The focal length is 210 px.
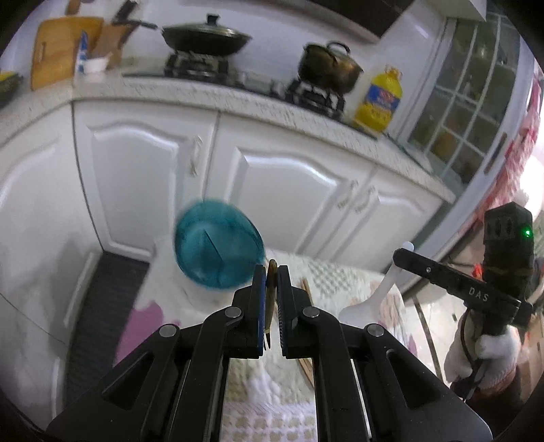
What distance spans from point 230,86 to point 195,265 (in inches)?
16.47

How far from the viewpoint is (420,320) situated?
1.06m

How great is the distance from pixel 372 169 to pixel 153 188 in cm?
63.7

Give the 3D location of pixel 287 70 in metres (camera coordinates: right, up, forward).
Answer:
(0.085, 0.705, 0.786)

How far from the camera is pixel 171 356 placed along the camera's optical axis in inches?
2.14

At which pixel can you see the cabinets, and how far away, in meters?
(289, 184), 0.567 meters

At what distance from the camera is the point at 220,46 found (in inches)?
18.40

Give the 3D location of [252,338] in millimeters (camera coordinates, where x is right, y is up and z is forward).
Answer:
(-6, -43, 69)

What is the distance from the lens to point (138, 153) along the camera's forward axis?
1.499ft

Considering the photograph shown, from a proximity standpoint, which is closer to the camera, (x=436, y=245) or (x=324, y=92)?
(x=324, y=92)

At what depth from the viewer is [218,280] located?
0.25 meters

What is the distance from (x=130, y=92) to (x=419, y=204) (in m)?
0.97

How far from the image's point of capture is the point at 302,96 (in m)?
0.65

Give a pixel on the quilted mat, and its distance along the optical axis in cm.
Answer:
(340,275), 45.0 cm

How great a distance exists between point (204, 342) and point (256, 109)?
43.9 cm

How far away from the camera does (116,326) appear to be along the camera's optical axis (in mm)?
558

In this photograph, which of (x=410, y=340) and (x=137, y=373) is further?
(x=410, y=340)

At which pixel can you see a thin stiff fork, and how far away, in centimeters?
(271,296), 11.7 centimeters

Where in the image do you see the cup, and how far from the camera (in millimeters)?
(218, 253), 290 millimeters

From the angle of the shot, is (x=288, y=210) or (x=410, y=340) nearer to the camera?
(x=410, y=340)

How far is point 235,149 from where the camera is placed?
48.8 cm
